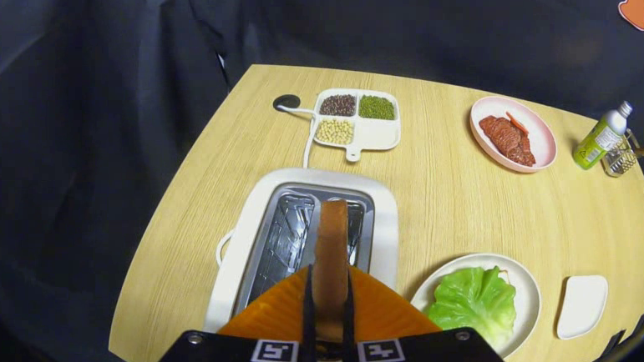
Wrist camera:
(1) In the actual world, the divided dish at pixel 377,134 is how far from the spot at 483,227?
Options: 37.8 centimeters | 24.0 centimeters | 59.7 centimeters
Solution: 24.0 centimeters
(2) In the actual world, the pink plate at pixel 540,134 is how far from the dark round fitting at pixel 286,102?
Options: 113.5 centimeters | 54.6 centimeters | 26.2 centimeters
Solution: 54.6 centimeters
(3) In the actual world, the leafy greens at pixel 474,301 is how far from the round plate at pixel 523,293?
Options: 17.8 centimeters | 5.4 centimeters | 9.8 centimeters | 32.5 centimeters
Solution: 9.8 centimeters
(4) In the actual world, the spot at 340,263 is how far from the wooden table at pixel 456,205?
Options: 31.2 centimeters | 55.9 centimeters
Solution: 31.2 centimeters
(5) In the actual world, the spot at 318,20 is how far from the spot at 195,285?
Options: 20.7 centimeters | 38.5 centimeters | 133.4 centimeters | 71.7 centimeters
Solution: 71.7 centimeters
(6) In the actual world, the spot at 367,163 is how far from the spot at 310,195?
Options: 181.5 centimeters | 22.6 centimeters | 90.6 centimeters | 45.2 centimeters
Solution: 22.6 centimeters
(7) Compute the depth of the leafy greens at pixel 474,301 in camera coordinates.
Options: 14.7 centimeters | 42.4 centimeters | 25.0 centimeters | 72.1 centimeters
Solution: 25.0 centimeters
